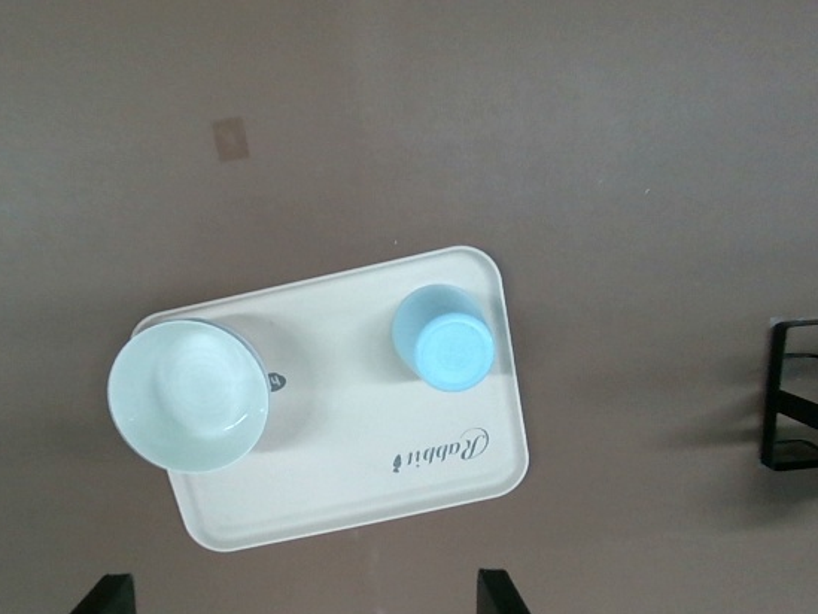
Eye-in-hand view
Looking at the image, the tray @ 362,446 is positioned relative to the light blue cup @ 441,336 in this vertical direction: down.
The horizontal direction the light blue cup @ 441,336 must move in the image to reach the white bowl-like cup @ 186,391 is left.
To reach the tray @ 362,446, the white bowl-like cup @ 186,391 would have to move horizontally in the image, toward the right.
